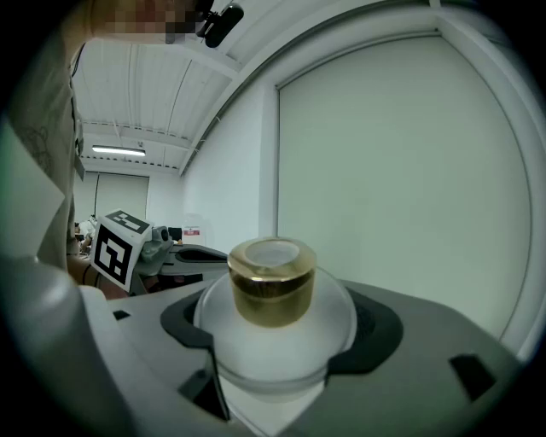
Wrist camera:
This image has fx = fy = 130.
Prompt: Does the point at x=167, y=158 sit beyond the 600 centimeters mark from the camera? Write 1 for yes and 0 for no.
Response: 0

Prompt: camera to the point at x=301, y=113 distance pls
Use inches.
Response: 29.9 inches

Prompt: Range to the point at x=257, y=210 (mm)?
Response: 800 millimeters

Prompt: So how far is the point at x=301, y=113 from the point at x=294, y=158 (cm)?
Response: 35.7 centimeters

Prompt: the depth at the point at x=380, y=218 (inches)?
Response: 18.6 inches

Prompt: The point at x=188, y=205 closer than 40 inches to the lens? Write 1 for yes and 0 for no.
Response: 0

